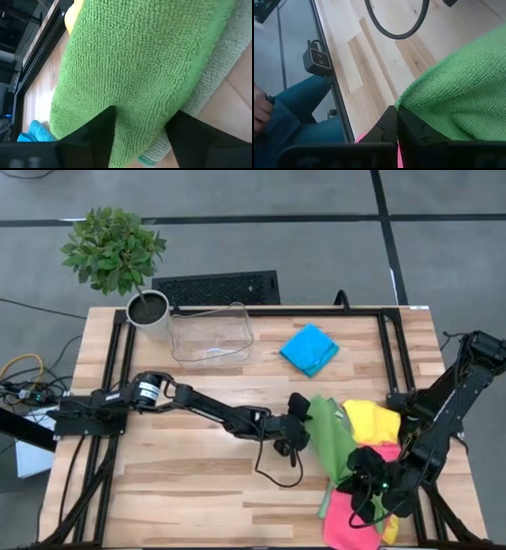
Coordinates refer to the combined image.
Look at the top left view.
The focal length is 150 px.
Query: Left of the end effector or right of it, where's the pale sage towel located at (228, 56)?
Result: Right.
